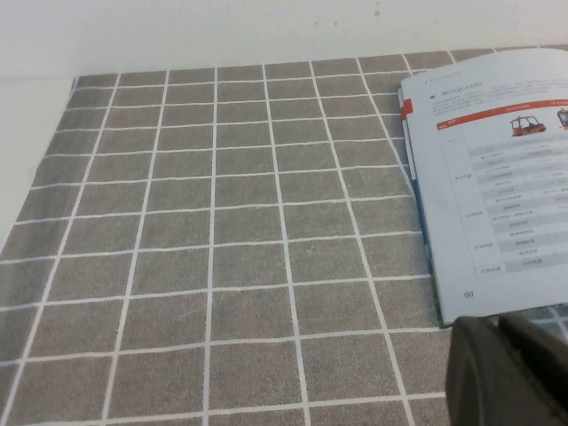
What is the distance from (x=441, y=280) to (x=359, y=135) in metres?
0.183

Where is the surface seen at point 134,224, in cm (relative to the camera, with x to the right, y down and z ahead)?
(-10.7, 0.3, 39.2)

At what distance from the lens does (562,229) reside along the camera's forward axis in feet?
1.135

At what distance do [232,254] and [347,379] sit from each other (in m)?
0.120

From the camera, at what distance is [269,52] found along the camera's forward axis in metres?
0.596

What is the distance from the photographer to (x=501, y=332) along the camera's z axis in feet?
0.333

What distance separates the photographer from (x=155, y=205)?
408 millimetres

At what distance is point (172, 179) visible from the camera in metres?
0.434

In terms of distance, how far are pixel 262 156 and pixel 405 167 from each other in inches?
4.73

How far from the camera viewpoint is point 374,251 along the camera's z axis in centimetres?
36.5

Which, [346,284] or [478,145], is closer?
[346,284]

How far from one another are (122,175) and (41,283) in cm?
12.3

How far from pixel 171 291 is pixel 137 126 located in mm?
218

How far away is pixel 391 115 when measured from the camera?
511 millimetres

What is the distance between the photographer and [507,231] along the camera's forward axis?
1.181 ft

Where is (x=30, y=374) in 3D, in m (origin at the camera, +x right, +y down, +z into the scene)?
(-0.137, 0.085, 0.296)

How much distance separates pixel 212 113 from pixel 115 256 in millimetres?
205

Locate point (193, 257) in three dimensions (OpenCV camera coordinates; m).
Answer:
(-0.059, 0.026, 0.363)

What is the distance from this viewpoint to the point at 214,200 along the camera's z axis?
41.2 centimetres

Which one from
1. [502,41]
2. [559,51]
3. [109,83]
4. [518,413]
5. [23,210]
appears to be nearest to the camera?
[518,413]

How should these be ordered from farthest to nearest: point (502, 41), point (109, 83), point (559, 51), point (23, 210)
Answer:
point (502, 41) > point (109, 83) > point (559, 51) > point (23, 210)

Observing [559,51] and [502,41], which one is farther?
[502,41]

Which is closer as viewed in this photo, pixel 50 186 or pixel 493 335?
pixel 493 335
